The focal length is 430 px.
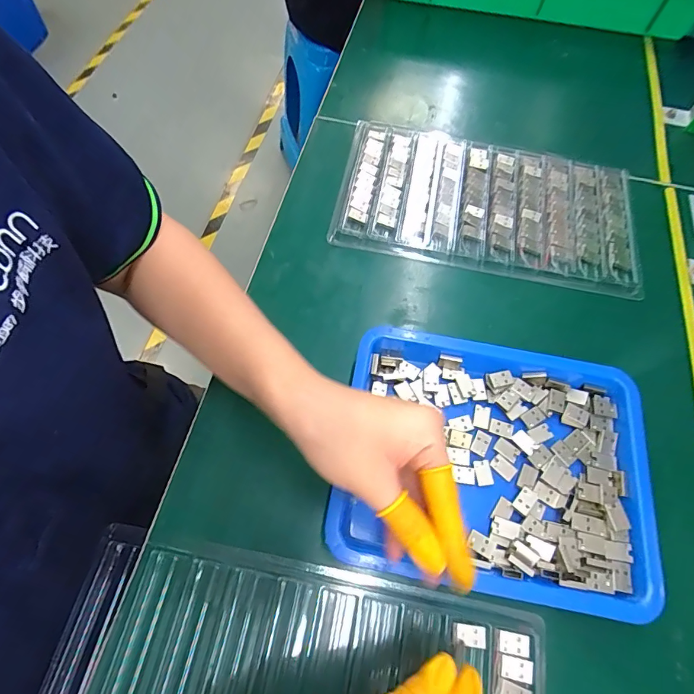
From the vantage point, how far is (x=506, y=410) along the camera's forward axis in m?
0.332

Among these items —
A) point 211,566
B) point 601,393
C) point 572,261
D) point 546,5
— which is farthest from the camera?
point 546,5

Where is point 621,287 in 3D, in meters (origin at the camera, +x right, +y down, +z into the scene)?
(0.253, -0.055, 0.393)

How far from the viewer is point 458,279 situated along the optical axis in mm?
398

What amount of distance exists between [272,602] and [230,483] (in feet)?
0.277

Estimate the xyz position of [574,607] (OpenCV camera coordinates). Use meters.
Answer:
(0.141, 0.161, 0.263)

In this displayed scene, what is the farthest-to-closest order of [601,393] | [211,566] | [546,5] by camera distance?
1. [546,5]
2. [601,393]
3. [211,566]

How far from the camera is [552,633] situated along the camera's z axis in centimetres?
27.6

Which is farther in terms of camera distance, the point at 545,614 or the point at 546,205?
the point at 546,205

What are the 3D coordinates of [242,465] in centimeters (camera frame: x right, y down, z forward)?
(-7.9, 9.0, 32.3)

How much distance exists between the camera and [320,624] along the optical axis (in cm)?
27.4

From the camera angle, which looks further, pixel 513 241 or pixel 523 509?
pixel 513 241

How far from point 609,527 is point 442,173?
350 mm

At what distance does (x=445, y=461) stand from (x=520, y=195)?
32.6 centimetres

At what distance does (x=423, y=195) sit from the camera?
0.430 m

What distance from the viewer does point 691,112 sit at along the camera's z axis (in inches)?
19.38

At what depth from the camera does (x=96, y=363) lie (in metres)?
0.263

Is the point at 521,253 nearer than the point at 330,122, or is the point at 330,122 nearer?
the point at 521,253

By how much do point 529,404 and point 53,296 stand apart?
0.327 meters

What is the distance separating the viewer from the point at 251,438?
33.1 centimetres

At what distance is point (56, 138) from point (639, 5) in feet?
2.288

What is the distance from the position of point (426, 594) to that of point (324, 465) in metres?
0.131

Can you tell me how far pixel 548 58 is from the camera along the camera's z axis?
564 millimetres
